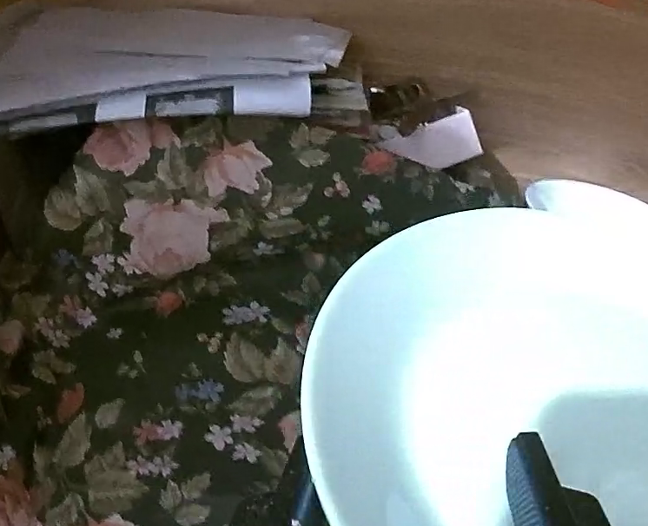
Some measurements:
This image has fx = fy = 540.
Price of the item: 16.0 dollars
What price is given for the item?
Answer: The price given is 16.0 dollars.
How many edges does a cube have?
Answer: Twelve edges
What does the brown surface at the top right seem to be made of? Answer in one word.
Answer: Wood
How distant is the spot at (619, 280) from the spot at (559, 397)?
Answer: about 64 mm
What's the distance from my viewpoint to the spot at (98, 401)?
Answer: about 266 mm
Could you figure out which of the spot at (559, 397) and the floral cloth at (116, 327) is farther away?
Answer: the floral cloth
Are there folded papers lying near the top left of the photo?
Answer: Yes, a stack of folded papers is at the top left.
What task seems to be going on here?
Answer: The gripper seems to be handling or reaching for a pale, rounded dish.
